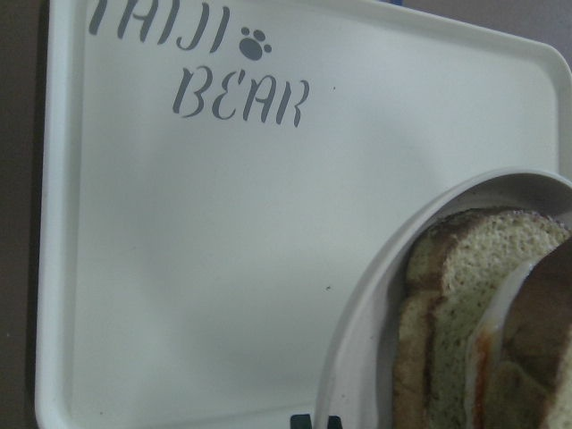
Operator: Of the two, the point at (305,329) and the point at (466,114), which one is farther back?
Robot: The point at (466,114) is deeper.
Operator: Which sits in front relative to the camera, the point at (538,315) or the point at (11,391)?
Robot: Should be the point at (538,315).
